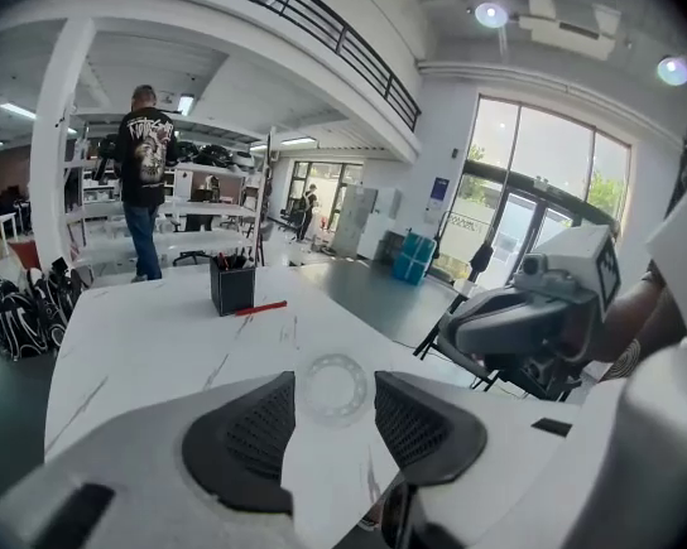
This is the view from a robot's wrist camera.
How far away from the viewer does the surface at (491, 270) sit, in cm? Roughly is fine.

353 centimeters or so.

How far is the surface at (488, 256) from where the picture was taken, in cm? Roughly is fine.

It's 330 centimeters away.

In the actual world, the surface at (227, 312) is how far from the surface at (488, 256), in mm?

Roughly 4293 millimeters.

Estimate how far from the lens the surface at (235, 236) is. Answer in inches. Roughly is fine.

The camera is 92 inches from the surface at (235, 236).

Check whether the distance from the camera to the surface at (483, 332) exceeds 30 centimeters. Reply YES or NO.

NO

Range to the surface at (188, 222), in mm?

Depth: 2159 millimeters.

